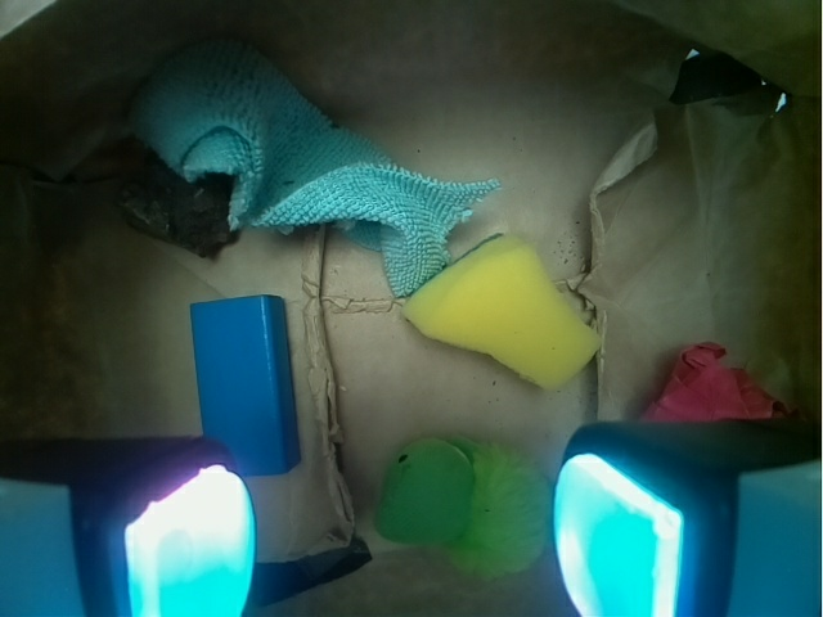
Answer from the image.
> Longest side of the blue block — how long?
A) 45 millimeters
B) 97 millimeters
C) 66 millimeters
C)
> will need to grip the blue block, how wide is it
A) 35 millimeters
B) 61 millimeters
A)
